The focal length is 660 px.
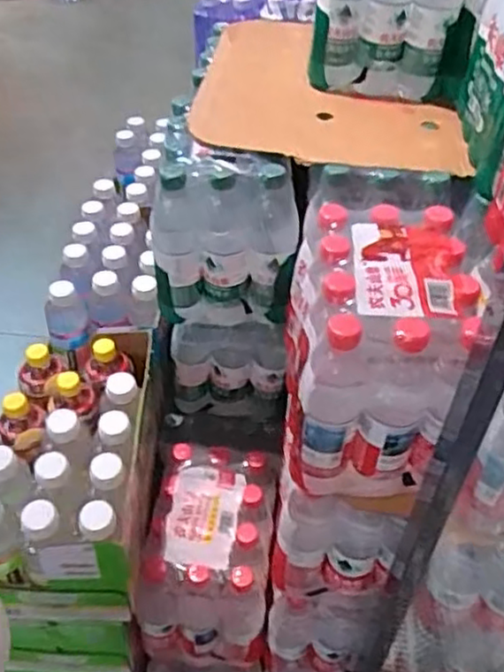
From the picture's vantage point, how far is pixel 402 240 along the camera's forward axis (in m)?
0.690

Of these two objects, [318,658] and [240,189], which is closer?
[240,189]

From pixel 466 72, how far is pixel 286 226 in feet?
1.090

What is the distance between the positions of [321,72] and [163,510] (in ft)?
2.137

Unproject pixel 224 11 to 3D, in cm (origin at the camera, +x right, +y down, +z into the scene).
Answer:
(-4.9, -56.6, 112.7)

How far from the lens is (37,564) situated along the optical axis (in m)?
0.760

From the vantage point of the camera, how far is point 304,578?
83.5 cm

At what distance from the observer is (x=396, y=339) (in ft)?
1.954

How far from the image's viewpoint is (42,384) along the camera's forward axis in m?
0.916

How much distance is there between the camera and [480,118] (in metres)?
0.768

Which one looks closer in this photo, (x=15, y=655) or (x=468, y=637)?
(x=468, y=637)

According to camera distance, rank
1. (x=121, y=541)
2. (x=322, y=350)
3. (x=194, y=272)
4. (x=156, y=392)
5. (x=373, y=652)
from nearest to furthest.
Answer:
(x=322, y=350) → (x=121, y=541) → (x=194, y=272) → (x=373, y=652) → (x=156, y=392)

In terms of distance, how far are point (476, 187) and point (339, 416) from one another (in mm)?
339

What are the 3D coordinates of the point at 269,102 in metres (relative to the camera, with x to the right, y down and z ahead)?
(0.024, -0.327, 0.911)

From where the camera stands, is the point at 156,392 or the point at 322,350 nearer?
the point at 322,350

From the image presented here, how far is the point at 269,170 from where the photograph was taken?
2.503ft

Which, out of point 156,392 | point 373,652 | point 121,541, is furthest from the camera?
point 156,392

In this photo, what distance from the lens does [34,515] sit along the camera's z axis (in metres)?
0.750

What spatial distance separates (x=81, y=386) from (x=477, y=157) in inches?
23.37

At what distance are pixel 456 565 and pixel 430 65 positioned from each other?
634 mm

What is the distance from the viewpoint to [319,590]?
2.756 ft

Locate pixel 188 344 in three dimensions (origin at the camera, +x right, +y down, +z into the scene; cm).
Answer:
(-9.2, 1.2, 96.4)

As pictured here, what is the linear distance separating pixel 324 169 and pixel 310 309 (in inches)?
7.87
